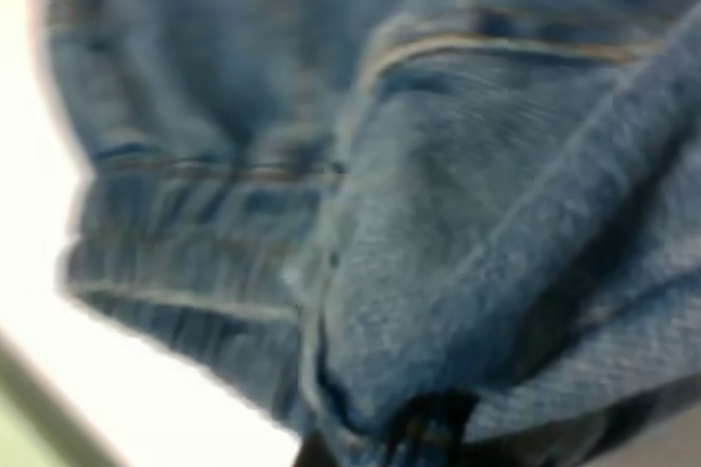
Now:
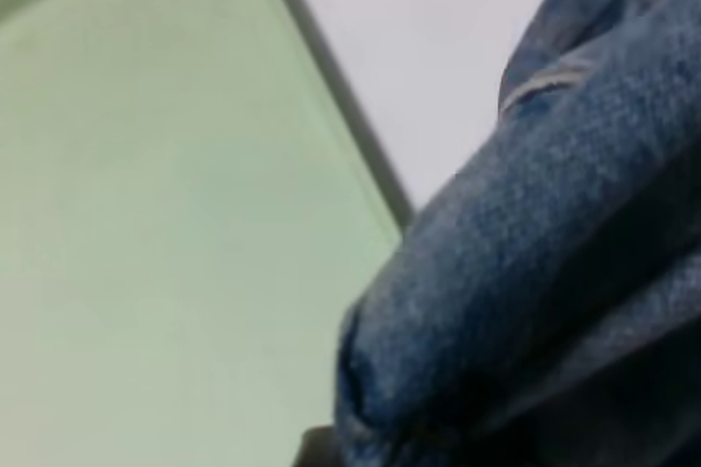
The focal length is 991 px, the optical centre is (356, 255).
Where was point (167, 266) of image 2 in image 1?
out of view
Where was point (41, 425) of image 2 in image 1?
out of view
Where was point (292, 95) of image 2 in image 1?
out of view
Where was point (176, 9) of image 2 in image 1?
out of view
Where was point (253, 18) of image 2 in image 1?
out of view
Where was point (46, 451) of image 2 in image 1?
out of view
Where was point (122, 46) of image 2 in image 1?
out of view
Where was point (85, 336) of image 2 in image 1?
out of view
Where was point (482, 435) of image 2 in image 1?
on the gripper
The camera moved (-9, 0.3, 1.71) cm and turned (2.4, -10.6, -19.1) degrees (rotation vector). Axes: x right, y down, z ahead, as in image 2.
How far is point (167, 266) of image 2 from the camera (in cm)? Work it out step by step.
Same point in image 1: out of view, so can't triangulate
Estimated depth ≈ 37.1 cm
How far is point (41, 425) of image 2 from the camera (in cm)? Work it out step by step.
Same point in image 1: out of view, so can't triangulate
Estimated depth ≈ 36.3 cm
